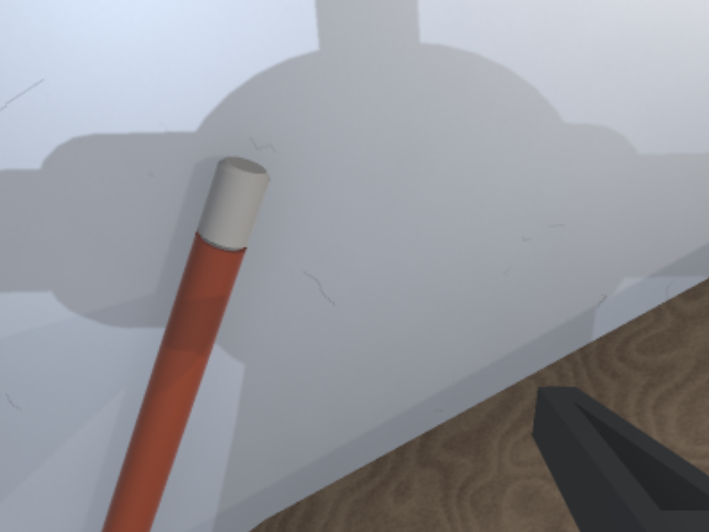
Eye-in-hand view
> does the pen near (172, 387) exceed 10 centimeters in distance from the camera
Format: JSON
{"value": true}
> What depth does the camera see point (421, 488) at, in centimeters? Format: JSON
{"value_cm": 16.4}
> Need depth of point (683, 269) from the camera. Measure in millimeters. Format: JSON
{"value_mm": 169}
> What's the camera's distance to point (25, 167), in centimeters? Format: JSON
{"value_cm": 14.0}
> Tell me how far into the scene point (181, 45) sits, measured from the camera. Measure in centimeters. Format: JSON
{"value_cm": 13.7}
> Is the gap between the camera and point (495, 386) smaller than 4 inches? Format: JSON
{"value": false}
